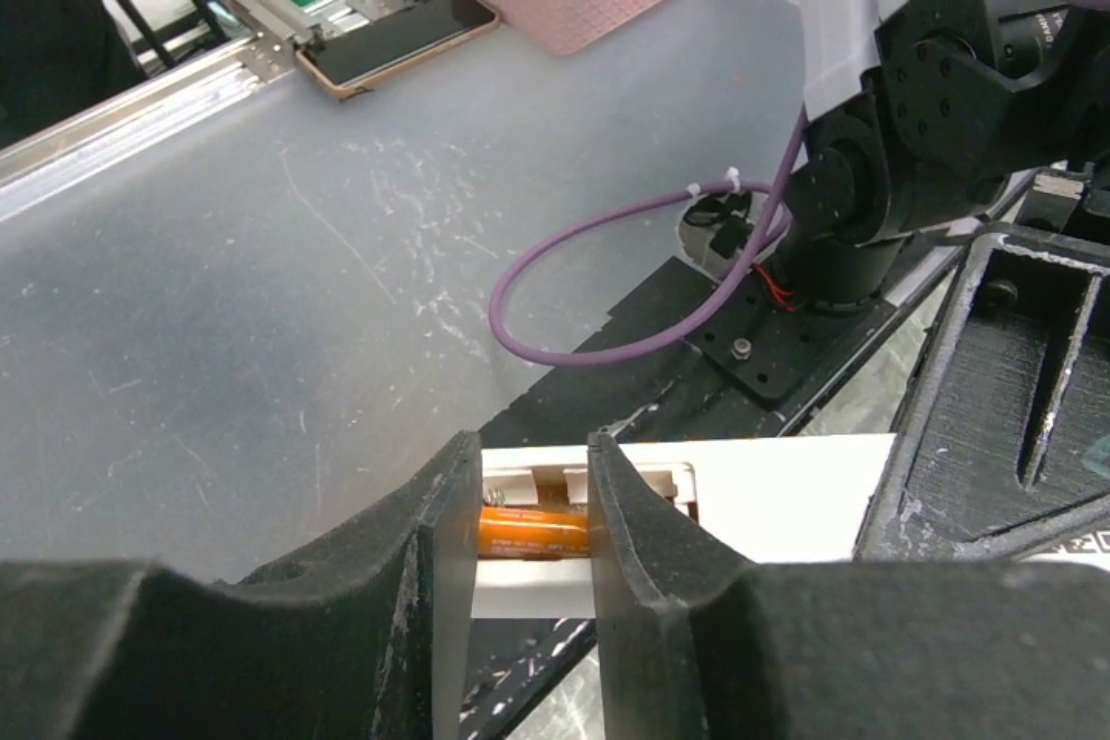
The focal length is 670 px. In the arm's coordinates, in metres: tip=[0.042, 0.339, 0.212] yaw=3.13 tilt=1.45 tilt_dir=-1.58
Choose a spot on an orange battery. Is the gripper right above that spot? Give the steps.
Orange battery: at (535, 532)
Where the gripper would land: (536, 460)
Offset right in the image ~ 0.001 m
Offset up in the image ~ -0.018 m
Image right, in the arm's axes = (cos(yaw), sin(yaw)) = (cos(3.13), sin(3.13)) = (-1.000, 0.012)
Image up, in the arm's axes = (-sin(yaw), cos(yaw)) = (-0.012, -1.000)
Move = offset right * image right + offset up * image up = 0.001 * (-1.000, 0.012) + (-0.018) * (-0.012, -1.000) = (-0.001, 0.018) m
Target = tip + move = (0.042, 0.339) + (-0.001, 0.018) = (0.041, 0.357) m
Distance to move = sqrt((-0.001)**2 + 0.018**2) = 0.018 m
Lined up (within 0.02 m)? 0.018 < 0.02, so yes
